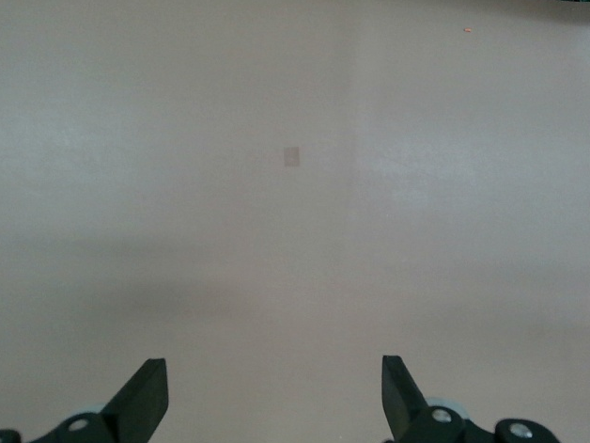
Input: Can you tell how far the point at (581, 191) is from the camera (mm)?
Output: 596 mm.
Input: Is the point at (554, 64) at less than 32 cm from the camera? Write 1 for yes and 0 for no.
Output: 0
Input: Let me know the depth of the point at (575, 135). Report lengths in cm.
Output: 58.8 cm.
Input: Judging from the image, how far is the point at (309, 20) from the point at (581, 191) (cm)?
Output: 52.3 cm.
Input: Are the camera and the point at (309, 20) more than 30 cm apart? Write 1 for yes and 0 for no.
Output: 1
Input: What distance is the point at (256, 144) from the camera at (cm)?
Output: 56.7 cm.
